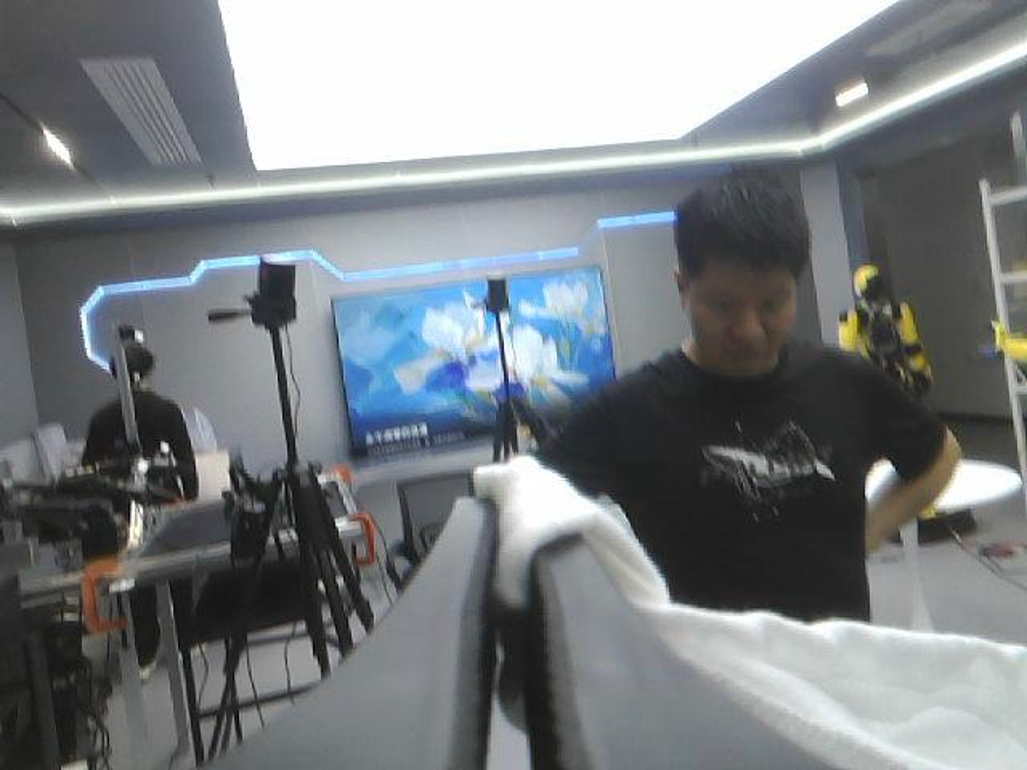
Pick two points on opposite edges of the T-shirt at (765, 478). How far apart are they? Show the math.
Real size ≈ 36.9 cm
Edge pixels: (590, 403), (864, 520)
Apparent size = sqrt((864 - 590)^2 + (520 - 403)^2) = 298 px
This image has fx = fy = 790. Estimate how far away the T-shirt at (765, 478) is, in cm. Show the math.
Depth = focal length * real size / apparent size = 790 * 36.9 / 298 = 97.8 cm
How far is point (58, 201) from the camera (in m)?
4.118
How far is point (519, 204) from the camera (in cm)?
454.9
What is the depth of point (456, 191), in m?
4.486
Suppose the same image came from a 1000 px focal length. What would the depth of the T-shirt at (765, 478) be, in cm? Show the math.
Depth = focal length * real size / apparent size = 1000 * 36.9 / 298 = 123.8 cm
